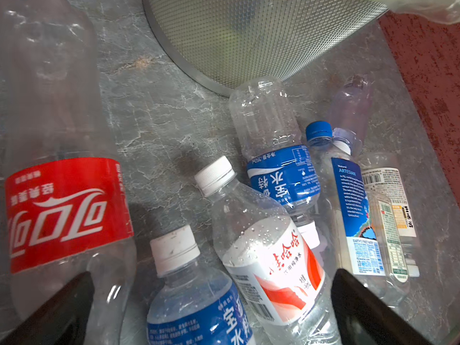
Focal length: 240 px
1. What is the Euclidean distance from the gripper fingertips to the white-capped bottle at pixel column 275, row 271? (in centimetres) Number only.
10.1
2. Needed: the hand-frame displacement taking the fingertips to the red-label cola bottle at pixel column 67, row 208. (in centimetres)
7.1 to the left; 0.7 up; 3.5 forward
3. side-to-side offset of the blue-labelled bottle at pixel column 280, row 169 from fingertips
(in centimetres)
6.5 to the right
4. If the hand keeps moving straight where it points, how far until the fingertips are level with the blue-labelled bottle at pixel column 280, row 169? (in centimetres) Number only.
12.7
